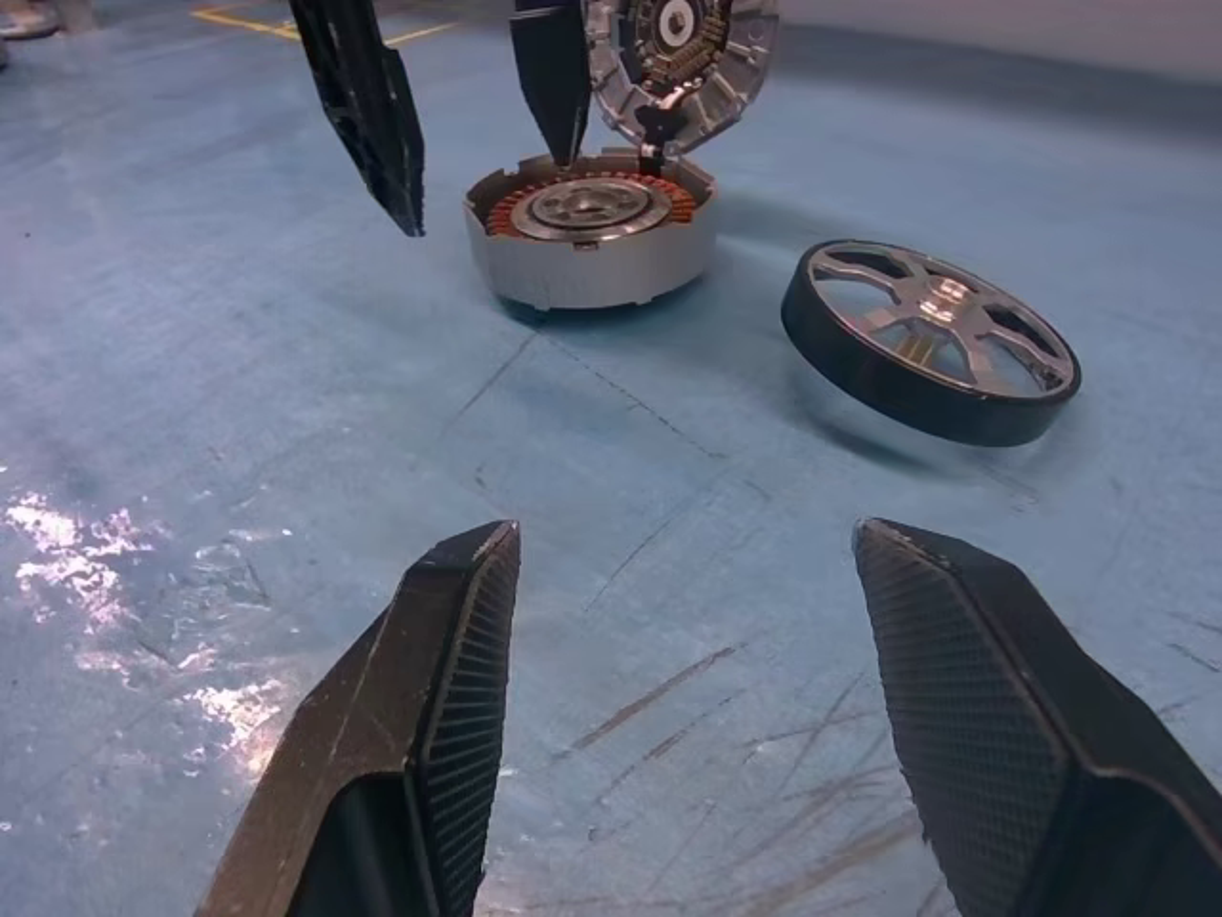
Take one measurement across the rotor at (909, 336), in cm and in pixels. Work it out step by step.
Actual span: about 7.7 cm
Edges: (791, 284), (1062, 403)
Span in the image = sqrt((1062 - 791)^2 + (403 - 284)^2) = 296 px
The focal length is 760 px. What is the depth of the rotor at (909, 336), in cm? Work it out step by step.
Distance = focal length * actual span / span in the image = 760 * 7.7 / 296 = 19.8 cm
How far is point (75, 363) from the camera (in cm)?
26.9
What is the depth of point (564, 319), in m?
0.275
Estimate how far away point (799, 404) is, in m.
0.230
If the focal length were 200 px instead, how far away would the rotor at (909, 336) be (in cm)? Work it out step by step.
Distance = focal length * actual span / span in the image = 200 * 7.7 / 296 = 5.2 cm
